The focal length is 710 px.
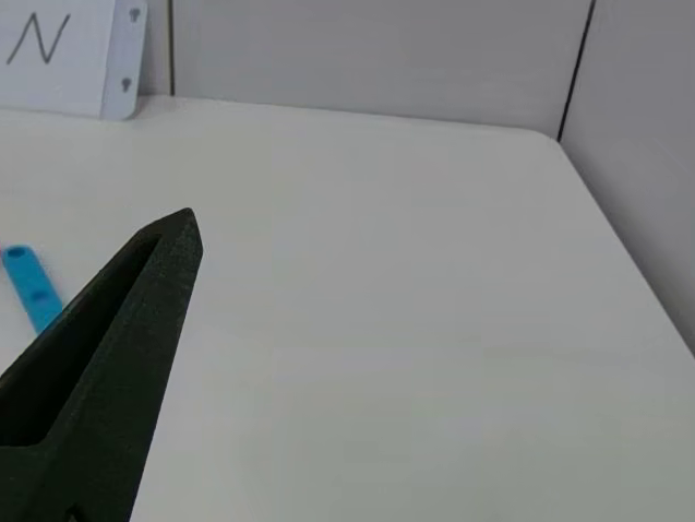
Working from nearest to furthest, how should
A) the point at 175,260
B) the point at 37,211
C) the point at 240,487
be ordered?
the point at 175,260 < the point at 240,487 < the point at 37,211

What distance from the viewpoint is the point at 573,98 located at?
0.706 meters

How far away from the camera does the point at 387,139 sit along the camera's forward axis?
673mm

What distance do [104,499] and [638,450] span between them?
0.322 meters

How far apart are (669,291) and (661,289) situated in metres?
0.011

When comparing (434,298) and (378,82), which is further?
(378,82)

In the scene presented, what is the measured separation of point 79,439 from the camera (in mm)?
85

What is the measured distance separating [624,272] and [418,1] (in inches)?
12.87

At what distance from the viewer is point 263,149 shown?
0.631m

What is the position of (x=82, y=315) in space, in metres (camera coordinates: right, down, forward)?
(-0.036, 0.007, 0.100)

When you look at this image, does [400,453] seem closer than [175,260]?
No

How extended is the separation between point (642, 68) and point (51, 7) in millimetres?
514

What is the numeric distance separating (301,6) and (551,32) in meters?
0.241

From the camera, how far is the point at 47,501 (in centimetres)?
7.7

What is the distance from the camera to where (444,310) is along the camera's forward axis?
1.462 feet

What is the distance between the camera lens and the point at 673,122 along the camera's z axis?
1.686ft

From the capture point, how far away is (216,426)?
34.8cm

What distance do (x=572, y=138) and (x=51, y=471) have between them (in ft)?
2.267

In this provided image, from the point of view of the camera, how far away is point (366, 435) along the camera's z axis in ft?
1.146

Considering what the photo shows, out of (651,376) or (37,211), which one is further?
(37,211)

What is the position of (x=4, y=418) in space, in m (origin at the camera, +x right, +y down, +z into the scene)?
(-0.039, 0.018, 0.086)

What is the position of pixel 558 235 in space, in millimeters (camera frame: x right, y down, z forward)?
(166, -20, 544)

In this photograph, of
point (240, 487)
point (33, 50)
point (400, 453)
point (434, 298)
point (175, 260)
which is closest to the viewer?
point (175, 260)
